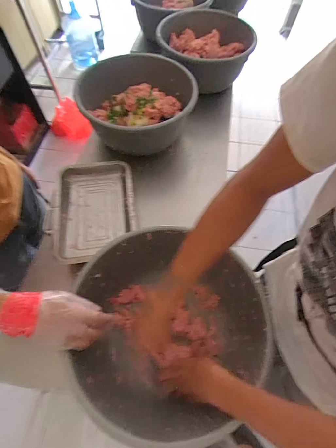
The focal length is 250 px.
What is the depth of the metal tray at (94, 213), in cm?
70.9
